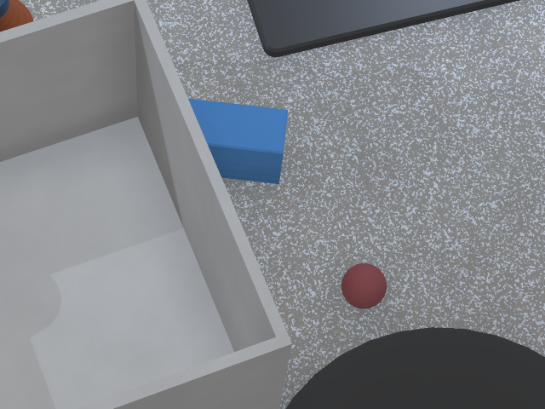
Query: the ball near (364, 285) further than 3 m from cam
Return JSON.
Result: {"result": false}
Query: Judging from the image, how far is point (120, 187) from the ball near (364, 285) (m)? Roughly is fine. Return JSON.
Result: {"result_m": 0.2}
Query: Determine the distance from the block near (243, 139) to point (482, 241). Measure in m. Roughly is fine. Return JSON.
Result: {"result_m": 0.2}
